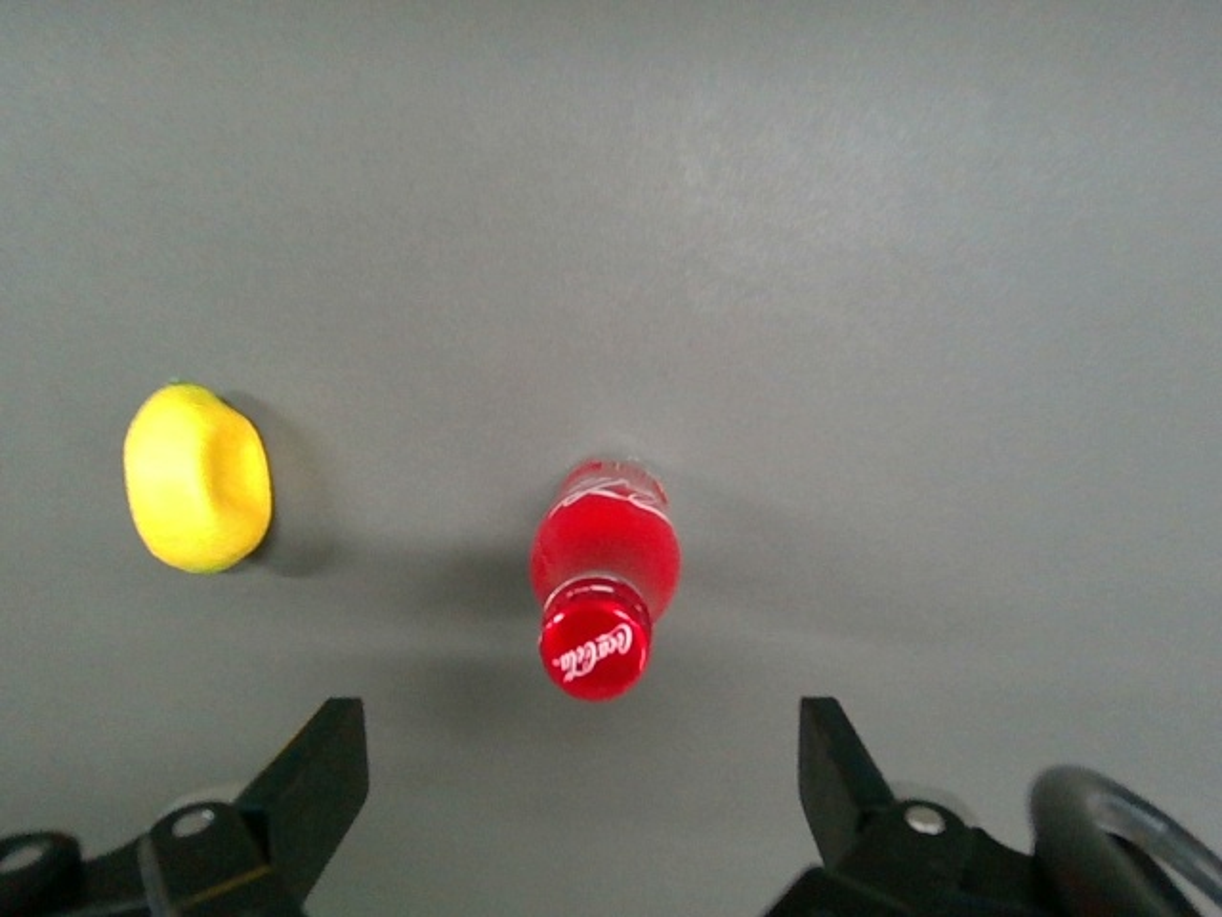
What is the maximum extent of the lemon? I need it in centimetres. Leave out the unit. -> 8.6
